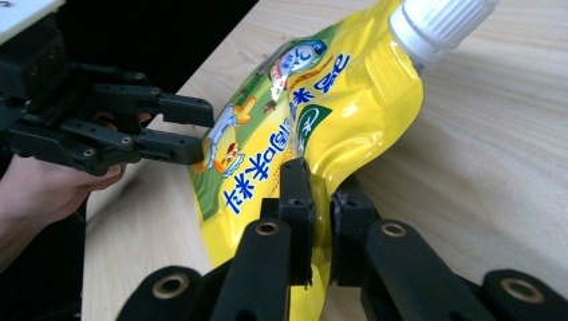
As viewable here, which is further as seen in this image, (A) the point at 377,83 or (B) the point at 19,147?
(B) the point at 19,147

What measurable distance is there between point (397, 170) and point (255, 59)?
198 millimetres

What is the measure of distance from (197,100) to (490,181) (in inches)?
7.56

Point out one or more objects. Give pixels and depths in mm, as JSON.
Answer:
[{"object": "yellow foil", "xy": [322, 114], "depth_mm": 98}]

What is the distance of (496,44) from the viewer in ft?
0.47

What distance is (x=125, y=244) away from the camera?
0.827 ft

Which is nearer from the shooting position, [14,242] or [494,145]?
[494,145]

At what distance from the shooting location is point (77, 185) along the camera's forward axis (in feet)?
0.80

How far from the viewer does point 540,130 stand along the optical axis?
11.3 cm

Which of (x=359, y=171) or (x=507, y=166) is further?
(x=359, y=171)

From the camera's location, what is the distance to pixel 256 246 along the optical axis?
0.208 ft

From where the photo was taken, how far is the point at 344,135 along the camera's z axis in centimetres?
9.0

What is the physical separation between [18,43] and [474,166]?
0.852 feet

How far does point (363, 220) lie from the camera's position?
2.95 inches

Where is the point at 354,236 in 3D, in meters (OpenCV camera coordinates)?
(0.019, 0.020, 0.076)

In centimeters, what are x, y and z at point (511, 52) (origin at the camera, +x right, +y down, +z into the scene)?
(10.7, -5.1, 13.6)

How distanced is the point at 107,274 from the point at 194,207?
0.10 metres

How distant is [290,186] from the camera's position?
0.08 m
